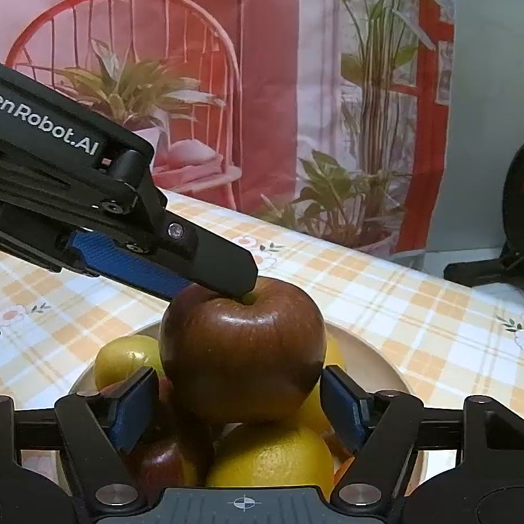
will need to grip the large red apple at (247,360), how wide is it
Use millimeters. Tell me briefly. Answer: Somewhere near 54 mm.
Give me the range from the camera to the large red apple at (247,360). Use millimeters. Tell me briefly. Answer: Estimated at 121 mm.
Guess how far the beige plate is from the lens. Use millimeters. Tell me briefly. Answer: 234 mm or so.
